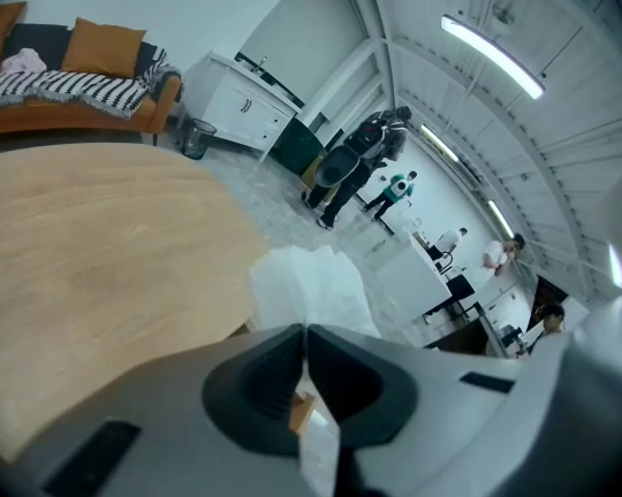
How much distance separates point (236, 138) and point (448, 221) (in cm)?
539.5

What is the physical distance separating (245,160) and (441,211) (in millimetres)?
5070

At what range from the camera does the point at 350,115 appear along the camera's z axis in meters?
2.97

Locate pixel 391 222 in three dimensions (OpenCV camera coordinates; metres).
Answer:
(2.397, -0.762, 4.923)

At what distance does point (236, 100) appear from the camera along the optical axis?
3.577 ft

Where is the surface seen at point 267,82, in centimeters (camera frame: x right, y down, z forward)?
(-52.5, -207.6, 160.9)

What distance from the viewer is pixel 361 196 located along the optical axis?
5097 millimetres

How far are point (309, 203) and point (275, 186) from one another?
1.406 ft

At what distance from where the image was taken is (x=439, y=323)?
2.62 m

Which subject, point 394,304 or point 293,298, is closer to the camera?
point 293,298

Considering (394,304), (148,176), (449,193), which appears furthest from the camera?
(449,193)

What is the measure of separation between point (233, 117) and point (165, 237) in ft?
5.14

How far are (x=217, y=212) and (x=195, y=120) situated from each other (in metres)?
1.35

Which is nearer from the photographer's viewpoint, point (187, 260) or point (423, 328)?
point (187, 260)

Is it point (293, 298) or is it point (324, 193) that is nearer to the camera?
point (293, 298)

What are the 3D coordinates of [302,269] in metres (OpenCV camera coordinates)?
(-0.006, 0.015, 0.121)

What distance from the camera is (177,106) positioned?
108.5 cm

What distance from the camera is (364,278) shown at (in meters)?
1.71

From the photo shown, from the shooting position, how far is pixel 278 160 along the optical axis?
2435mm

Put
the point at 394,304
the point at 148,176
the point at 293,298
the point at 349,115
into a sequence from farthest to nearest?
the point at 349,115 → the point at 394,304 → the point at 148,176 → the point at 293,298

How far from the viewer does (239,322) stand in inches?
9.15

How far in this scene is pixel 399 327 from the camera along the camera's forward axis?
1532 mm

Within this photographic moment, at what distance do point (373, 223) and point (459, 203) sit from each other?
8.826 ft
